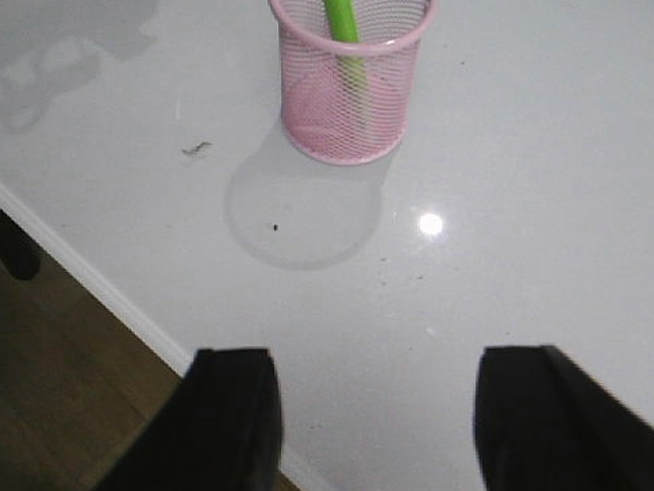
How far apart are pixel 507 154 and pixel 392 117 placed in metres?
0.09

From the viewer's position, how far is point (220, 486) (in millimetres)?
83

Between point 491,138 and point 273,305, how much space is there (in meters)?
0.18

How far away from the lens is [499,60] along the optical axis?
0.46 meters

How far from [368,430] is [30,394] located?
94.0 cm

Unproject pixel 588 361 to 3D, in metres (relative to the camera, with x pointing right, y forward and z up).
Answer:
(0.140, 0.353, -0.062)

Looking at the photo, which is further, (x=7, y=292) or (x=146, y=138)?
(x=7, y=292)

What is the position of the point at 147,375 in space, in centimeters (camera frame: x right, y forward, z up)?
(-29.5, 113.5, -21.4)

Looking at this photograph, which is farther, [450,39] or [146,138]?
[450,39]

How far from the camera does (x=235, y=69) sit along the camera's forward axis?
44.9 cm

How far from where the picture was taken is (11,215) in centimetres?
38.9

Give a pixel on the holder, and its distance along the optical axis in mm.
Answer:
(349, 57), 330 mm

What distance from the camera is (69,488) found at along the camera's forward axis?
1048 millimetres

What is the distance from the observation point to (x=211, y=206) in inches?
15.51

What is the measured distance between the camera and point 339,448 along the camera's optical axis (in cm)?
32.8

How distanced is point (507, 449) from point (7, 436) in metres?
1.15

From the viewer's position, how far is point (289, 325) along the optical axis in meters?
0.36

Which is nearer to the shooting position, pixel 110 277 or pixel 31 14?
pixel 110 277
